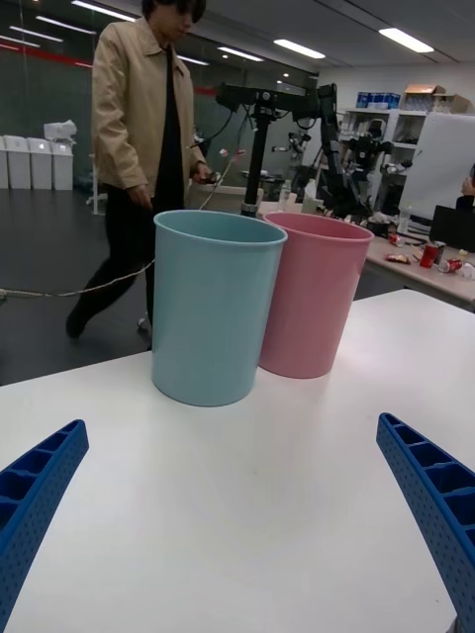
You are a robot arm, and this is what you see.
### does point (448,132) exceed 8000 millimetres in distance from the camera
no

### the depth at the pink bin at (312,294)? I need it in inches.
The distance from the camera to the pink bin at (312,294) is 21.0 inches.

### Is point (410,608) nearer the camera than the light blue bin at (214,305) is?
yes

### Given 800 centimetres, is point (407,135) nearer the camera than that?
yes

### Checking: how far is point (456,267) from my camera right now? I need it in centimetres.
In this image, the depth of point (456,267) is roughly 172.1 centimetres.

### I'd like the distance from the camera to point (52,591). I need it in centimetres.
In camera coordinates, point (52,591) has a depth of 28.7 centimetres.

